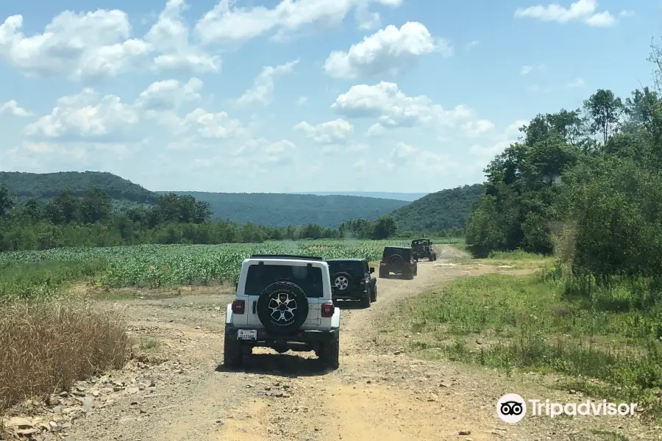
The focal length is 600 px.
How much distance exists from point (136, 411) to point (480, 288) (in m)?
20.6

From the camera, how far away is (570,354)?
10914mm

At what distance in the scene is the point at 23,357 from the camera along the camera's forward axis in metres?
8.14

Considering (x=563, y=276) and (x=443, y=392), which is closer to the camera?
(x=443, y=392)

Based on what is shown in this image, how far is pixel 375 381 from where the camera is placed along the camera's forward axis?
942 centimetres

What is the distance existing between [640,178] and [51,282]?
2656 centimetres

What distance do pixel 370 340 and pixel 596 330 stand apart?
214 inches

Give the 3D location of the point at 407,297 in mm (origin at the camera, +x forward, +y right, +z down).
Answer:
(24484, 3117, 3147)

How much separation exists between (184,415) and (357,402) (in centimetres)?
225

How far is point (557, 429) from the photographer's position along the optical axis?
6.95m

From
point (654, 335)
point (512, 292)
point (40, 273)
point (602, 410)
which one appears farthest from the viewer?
point (40, 273)

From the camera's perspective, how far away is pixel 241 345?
1012 centimetres

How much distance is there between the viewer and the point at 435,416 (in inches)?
292

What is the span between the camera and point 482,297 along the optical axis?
22344 millimetres

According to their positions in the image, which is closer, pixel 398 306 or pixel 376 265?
pixel 398 306

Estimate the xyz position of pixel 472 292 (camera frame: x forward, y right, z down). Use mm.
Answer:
(24531, 5808, 2942)

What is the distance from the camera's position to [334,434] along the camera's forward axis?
6602mm

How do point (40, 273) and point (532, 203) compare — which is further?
point (532, 203)

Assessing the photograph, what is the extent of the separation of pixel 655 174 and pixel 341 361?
58.9ft

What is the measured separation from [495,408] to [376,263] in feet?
125

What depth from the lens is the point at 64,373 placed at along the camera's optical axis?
8.62 m

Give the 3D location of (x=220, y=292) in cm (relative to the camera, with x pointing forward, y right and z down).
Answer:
(2631, -487, 319)

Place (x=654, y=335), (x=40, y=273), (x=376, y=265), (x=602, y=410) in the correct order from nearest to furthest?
(x=602, y=410), (x=654, y=335), (x=40, y=273), (x=376, y=265)
